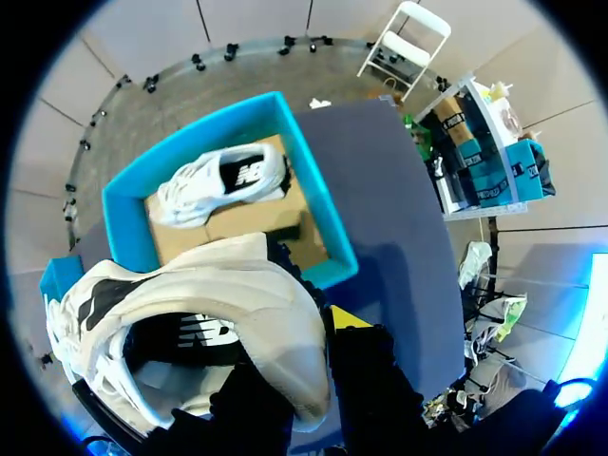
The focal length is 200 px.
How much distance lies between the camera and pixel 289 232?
381 millimetres

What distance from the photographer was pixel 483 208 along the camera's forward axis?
2.938 ft

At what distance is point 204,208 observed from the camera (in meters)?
0.29

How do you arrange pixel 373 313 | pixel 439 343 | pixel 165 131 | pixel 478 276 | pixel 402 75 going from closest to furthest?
pixel 373 313, pixel 439 343, pixel 165 131, pixel 402 75, pixel 478 276

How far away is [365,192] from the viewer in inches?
16.22

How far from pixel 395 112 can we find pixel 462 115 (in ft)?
2.74

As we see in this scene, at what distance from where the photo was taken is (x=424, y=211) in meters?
0.43

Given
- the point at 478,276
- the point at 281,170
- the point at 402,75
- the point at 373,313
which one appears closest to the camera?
the point at 281,170

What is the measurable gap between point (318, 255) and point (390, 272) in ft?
0.55

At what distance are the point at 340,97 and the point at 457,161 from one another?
941 mm

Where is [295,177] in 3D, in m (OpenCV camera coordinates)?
(-0.043, -0.113, 0.386)

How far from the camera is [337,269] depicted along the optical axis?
290 millimetres

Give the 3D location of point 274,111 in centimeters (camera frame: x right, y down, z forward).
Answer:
(-7.5, -21.0, 29.3)

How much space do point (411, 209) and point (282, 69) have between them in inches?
60.25

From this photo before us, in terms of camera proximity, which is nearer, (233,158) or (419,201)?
(233,158)

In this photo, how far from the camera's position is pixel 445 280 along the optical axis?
0.44 meters

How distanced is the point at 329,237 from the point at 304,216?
0.284 feet

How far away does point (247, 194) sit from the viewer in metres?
0.29

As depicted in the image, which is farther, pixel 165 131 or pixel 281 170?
pixel 165 131

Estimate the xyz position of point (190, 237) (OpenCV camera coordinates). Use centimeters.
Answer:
(-26.0, 0.7, 35.0)

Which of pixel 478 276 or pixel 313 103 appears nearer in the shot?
pixel 313 103

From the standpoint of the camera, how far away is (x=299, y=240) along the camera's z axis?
38.3 centimetres

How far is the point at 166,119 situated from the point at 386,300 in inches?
70.89
